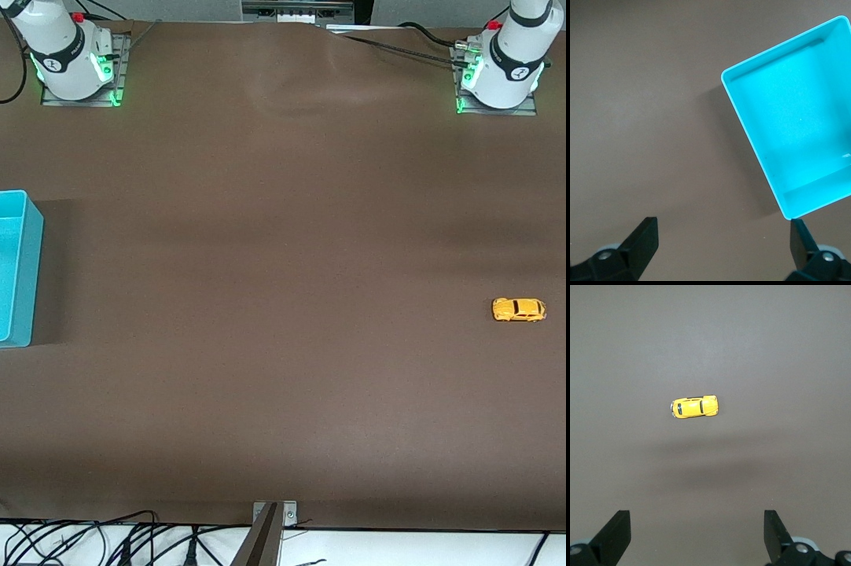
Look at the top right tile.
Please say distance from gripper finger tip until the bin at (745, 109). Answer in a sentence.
That's about 37.0 cm.
